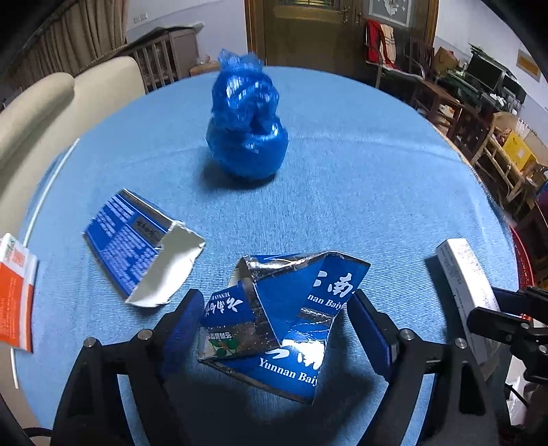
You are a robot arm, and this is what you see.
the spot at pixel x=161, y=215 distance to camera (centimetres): 12
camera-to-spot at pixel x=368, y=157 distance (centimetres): 21
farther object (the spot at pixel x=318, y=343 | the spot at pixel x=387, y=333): spot at pixel x=318, y=343
